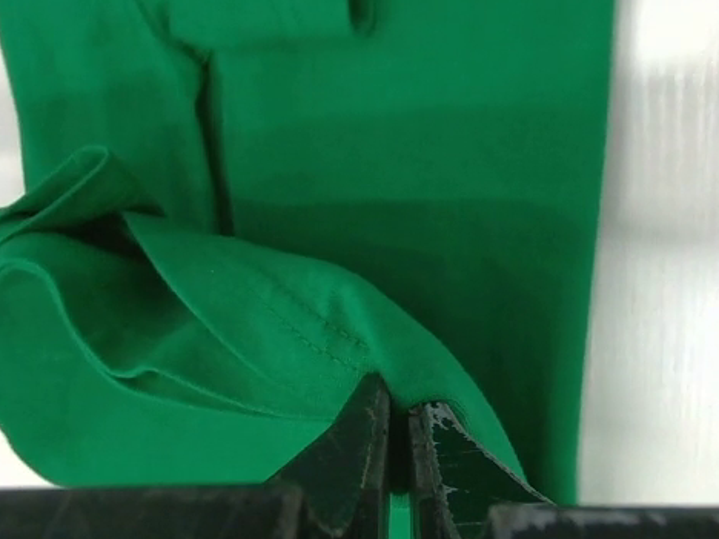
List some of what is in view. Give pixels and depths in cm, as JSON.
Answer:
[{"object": "flat shirt", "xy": [423, 86], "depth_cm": 19.1}]

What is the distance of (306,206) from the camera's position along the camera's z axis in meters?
0.222

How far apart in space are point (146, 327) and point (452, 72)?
0.108m

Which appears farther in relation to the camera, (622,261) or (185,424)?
(185,424)

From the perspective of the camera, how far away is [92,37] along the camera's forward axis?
24.6 cm

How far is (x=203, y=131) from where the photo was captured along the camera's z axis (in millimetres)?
238

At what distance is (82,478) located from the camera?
24.7 centimetres

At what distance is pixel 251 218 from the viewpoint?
23.3cm

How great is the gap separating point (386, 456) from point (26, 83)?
24.5cm

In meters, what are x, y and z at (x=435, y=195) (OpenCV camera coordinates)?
(0.023, -0.022, 0.200)

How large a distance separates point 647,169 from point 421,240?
0.069 metres

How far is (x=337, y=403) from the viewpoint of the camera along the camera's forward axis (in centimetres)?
15.0

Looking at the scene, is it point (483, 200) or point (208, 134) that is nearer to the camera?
point (483, 200)

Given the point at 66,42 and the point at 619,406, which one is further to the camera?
the point at 66,42

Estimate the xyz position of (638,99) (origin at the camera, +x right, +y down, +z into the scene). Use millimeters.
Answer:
(71, -43, 165)

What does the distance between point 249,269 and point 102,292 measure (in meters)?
0.045

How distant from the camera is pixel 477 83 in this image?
0.601ft

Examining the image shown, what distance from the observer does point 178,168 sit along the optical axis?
0.241 meters
